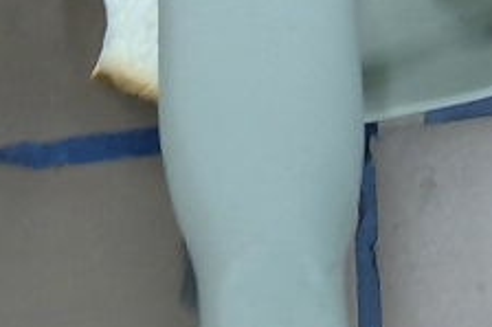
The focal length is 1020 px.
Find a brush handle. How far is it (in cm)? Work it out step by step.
Position in the image: (260, 55)
Endpoints: (180, 227), (354, 215)
Apparent size = sqrt((354 - 180)^2 + (227 - 215)^2) = 174 px
True size ≈ 2.5 cm
Distance from the camera = focal length * true size / apparent size = 1020 * 2.5 / 174 = 14.7 cm
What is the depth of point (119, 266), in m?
0.36
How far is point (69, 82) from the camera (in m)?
0.34
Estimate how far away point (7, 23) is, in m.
0.33
